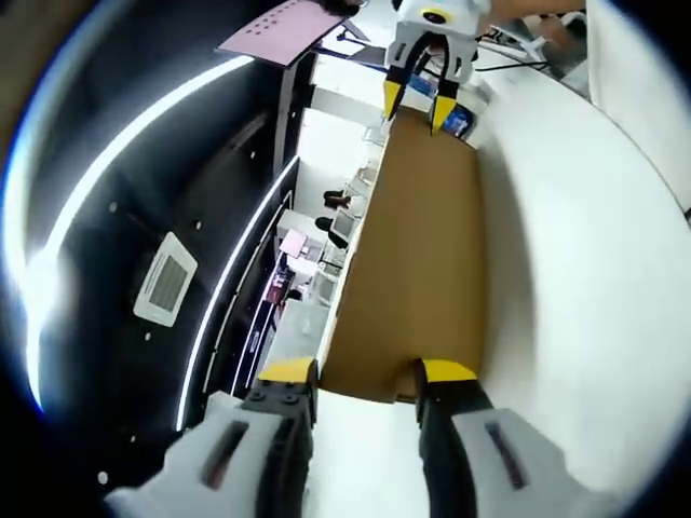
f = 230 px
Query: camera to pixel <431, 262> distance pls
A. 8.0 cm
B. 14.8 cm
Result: B
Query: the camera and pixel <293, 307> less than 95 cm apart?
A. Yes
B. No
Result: B
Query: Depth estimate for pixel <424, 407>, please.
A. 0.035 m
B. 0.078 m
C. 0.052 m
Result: B
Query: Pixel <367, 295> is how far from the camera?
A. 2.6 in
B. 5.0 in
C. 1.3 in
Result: B
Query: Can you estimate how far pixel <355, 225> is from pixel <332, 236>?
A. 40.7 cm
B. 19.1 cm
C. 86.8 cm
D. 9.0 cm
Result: A
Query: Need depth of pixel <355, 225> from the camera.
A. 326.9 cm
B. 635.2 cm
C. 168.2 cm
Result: A
